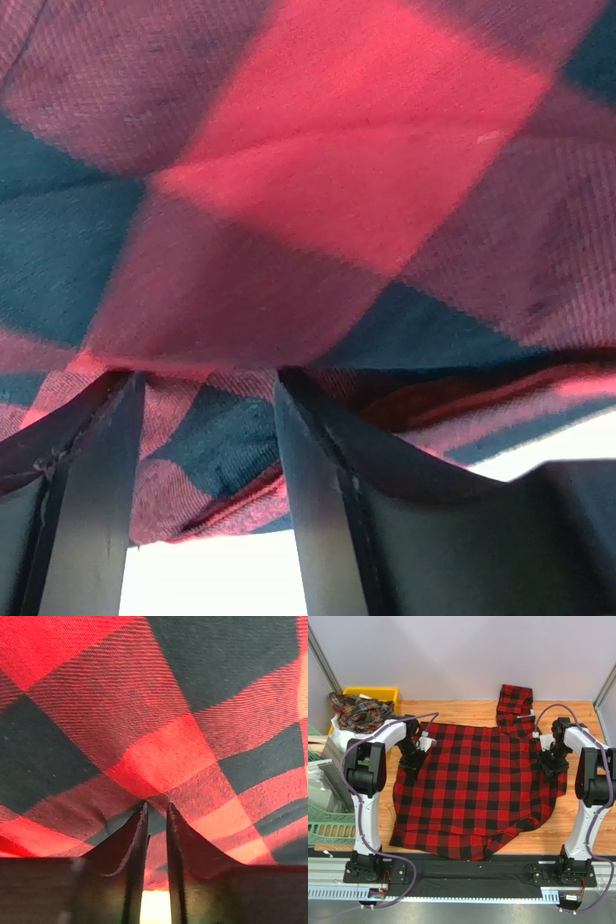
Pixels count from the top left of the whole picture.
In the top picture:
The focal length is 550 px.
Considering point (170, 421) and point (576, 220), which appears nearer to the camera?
point (576, 220)

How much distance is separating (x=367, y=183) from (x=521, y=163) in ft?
0.091

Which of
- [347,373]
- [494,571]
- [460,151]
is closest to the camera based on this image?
[494,571]

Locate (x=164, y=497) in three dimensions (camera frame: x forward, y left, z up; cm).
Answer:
(15.5, 4.2, -5.5)

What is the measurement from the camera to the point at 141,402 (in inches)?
5.13

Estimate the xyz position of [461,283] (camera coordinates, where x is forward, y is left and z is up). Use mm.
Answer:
(120, -31, 5)

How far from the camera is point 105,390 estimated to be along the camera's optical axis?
11.1cm

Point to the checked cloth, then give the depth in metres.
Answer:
(345, 142), 0.106 metres

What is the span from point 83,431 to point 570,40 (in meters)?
0.102

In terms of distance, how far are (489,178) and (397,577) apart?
0.076 meters

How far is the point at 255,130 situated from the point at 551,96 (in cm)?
5.1

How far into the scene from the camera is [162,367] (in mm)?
132

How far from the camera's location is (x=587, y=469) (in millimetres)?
38

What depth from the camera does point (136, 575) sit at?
0.251 meters

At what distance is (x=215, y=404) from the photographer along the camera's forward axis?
139mm

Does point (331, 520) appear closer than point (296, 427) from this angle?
Yes

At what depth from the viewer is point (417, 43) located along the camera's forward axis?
0.096m

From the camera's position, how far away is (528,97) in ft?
0.336
